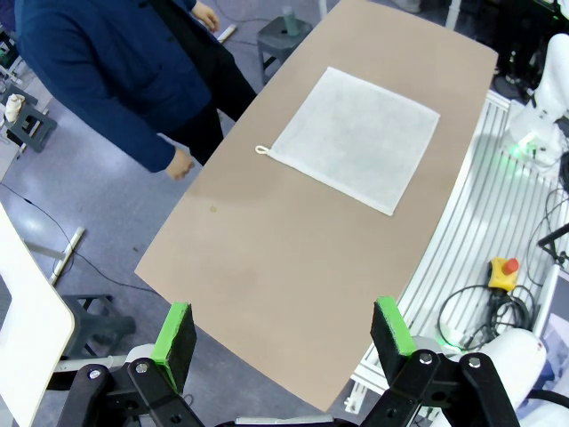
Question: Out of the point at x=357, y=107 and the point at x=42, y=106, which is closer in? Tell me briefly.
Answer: The point at x=357, y=107, it seems.

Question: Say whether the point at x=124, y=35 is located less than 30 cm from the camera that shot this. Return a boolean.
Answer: false

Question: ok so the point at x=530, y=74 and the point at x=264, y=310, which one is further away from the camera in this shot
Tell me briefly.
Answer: The point at x=530, y=74 is further away.

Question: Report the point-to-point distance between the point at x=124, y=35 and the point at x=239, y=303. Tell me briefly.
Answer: It comes to 70.7 cm.

